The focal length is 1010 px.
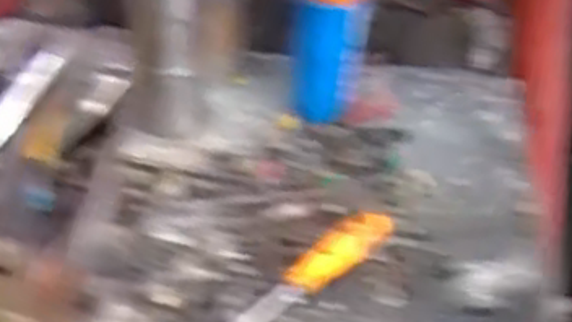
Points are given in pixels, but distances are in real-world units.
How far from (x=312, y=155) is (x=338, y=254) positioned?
0.175 meters

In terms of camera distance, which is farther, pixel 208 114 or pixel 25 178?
pixel 208 114

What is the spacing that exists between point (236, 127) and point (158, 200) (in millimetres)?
143

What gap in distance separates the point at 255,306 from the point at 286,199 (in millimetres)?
138

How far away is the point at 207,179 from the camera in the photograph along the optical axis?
0.975 m

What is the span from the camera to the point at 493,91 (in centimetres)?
111.8

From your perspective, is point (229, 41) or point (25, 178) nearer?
point (25, 178)

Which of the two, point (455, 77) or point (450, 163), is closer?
point (450, 163)

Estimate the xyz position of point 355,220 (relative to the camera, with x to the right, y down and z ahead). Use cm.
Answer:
(6.0, 5.2, 88.5)

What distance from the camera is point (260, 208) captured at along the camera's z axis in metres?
0.942

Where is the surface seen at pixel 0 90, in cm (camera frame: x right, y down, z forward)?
(-24.0, -6.0, 89.8)

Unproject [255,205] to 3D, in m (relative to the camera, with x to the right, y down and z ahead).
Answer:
(-0.027, 0.041, 0.944)

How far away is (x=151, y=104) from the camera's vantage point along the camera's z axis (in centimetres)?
104.0

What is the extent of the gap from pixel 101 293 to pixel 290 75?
1.115 ft

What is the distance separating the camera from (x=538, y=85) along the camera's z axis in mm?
1150

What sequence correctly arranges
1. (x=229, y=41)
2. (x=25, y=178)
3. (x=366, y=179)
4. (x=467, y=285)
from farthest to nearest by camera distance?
(x=229, y=41) > (x=366, y=179) > (x=467, y=285) > (x=25, y=178)

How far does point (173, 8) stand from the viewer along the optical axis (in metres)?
0.945

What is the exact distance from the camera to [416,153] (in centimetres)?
103.0

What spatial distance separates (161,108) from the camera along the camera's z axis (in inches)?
40.81

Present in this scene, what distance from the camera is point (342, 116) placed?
106.1cm

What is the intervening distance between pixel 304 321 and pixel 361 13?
1.091 feet

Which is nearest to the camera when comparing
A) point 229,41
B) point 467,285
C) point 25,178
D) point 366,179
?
point 25,178

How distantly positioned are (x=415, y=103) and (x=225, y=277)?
0.345m
